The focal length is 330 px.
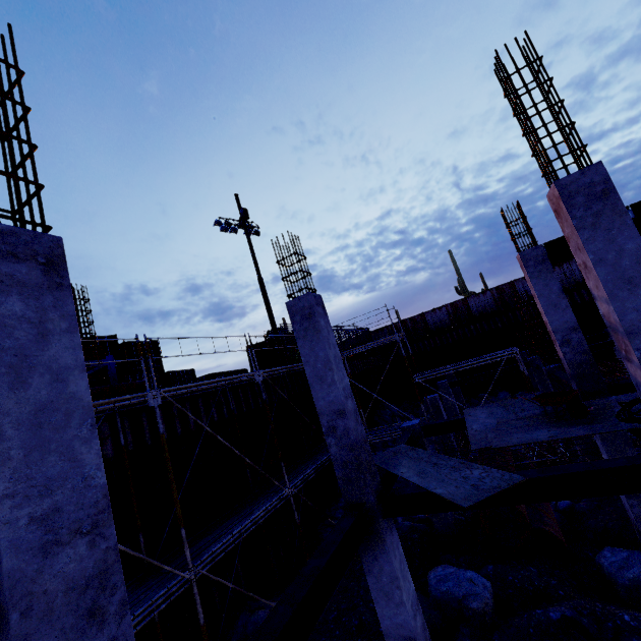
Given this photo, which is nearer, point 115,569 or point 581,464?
point 115,569

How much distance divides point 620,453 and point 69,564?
37.0 feet

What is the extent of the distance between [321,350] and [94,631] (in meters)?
4.90

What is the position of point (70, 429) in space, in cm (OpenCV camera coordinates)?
(-178, 78, 232)

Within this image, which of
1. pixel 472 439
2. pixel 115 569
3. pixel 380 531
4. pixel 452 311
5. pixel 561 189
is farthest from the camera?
pixel 452 311

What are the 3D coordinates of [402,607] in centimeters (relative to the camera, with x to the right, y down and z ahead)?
(144, 506, 569)

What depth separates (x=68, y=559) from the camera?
6.77 ft

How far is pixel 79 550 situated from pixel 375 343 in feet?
47.5

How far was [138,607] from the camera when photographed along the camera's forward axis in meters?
6.11

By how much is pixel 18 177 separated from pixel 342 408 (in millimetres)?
5459

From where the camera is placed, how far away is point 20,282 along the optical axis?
2.37 m

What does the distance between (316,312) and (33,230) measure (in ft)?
15.4

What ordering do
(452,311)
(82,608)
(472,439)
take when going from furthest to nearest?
(452,311) → (472,439) → (82,608)

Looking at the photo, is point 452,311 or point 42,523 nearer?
point 42,523

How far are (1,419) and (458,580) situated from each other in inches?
369

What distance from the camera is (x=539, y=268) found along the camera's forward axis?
9.16 m

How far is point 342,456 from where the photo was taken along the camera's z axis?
626 centimetres

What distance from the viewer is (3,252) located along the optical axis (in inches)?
92.2

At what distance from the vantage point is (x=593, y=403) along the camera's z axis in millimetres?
7303

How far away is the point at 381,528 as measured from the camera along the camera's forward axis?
232 inches

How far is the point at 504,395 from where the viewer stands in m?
23.4

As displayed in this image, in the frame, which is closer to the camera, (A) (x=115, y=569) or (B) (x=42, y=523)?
(B) (x=42, y=523)

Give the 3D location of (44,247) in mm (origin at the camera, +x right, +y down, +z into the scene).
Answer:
(-2198, -576, 2590)
